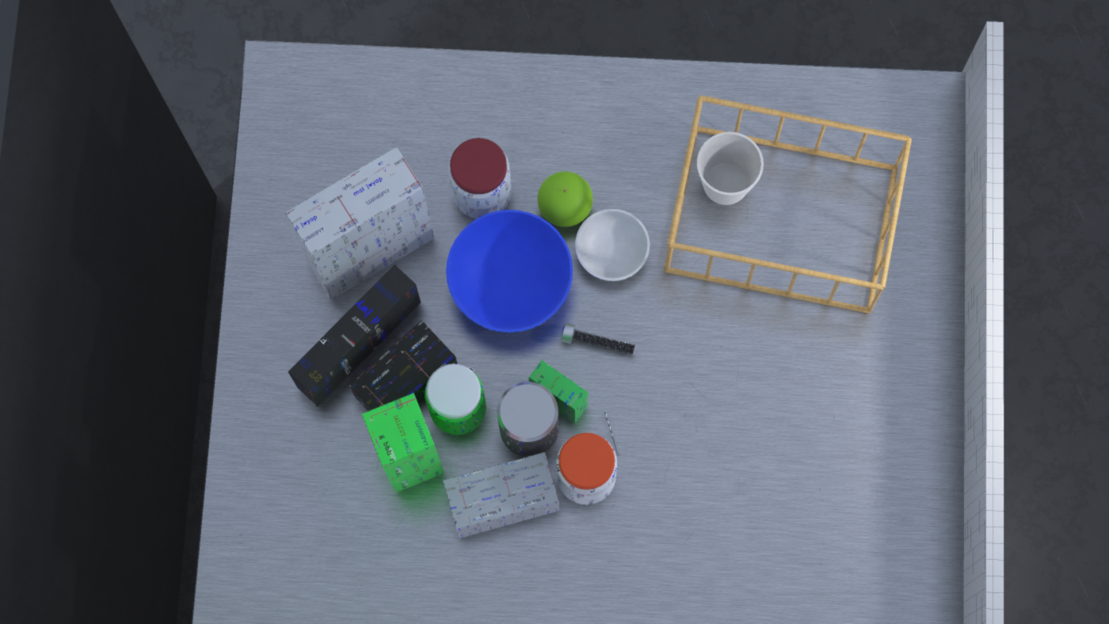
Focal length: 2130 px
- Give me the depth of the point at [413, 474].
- 8.5 ft
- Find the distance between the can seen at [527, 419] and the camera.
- 8.4 ft
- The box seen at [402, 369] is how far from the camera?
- 8.6 ft
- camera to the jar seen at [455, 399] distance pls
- 8.4 ft
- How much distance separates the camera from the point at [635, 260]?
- 8.9 ft
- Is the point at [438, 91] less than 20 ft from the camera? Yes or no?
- yes
